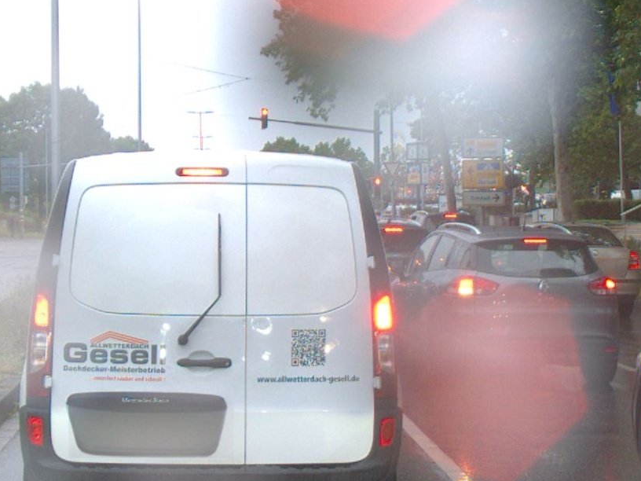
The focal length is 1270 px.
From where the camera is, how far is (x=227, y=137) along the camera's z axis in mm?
5460

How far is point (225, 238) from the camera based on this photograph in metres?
5.47

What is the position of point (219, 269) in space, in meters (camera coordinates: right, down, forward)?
(-0.44, 0.12, 5.46)

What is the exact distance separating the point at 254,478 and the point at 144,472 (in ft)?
1.55

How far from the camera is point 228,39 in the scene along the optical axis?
540 cm

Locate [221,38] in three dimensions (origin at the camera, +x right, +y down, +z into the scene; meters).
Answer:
(-0.43, -0.83, 5.45)

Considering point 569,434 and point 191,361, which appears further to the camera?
point 569,434

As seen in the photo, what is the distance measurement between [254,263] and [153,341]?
21.3 inches

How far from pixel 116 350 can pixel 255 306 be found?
622mm

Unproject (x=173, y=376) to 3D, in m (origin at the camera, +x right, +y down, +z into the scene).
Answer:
(-0.63, 0.56, 5.43)

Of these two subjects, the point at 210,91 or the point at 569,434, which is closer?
the point at 210,91

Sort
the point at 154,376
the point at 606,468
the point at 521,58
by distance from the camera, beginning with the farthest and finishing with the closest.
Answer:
the point at 521,58
the point at 606,468
the point at 154,376

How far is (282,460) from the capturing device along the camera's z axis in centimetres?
545

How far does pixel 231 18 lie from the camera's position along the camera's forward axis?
215 inches

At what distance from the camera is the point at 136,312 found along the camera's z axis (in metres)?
5.44

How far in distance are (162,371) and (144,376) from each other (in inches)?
3.2

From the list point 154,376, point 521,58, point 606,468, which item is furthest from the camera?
point 521,58

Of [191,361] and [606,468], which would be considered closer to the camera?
[191,361]

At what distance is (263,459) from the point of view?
5.45 metres

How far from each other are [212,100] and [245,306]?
859 millimetres

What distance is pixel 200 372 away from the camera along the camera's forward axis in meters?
5.44

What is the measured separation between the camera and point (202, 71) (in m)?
5.46

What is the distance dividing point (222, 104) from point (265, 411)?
1.26m
